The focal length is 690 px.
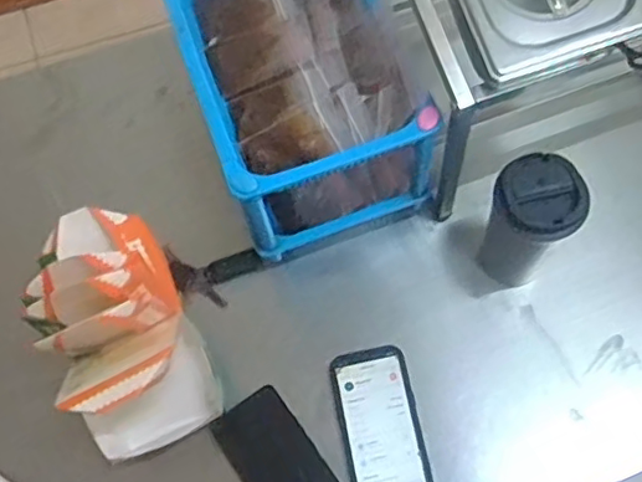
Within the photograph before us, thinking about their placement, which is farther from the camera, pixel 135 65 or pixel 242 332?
pixel 135 65

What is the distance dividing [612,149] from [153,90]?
1.884 ft

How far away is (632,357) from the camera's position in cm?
68.7

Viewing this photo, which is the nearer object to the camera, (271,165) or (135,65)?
(271,165)

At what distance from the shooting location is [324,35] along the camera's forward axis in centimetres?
70.7

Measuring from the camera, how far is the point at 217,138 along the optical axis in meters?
0.639

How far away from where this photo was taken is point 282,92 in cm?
68.9

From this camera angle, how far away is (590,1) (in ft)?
1.890

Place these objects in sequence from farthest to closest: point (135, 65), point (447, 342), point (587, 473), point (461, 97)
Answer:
point (135, 65), point (447, 342), point (587, 473), point (461, 97)

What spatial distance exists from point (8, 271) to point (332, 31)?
454 mm

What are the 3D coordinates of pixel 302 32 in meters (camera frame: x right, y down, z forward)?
(-0.018, -0.210, 0.711)

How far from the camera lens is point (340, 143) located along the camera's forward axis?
0.649 m

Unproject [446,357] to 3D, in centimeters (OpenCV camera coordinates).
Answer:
(13.3, 12.3, 72.0)

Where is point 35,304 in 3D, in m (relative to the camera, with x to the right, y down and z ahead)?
(-0.238, 0.054, 0.600)

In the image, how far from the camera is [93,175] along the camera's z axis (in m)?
0.847

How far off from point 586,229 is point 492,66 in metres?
0.261

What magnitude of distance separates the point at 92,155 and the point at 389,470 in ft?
1.655

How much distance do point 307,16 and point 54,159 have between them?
1.172 feet

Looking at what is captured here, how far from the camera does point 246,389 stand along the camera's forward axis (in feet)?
2.411

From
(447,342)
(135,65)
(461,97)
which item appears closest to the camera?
(461,97)

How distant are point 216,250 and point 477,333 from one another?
0.302m

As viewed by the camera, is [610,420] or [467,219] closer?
[610,420]

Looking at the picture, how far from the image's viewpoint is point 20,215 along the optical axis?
32.91 inches
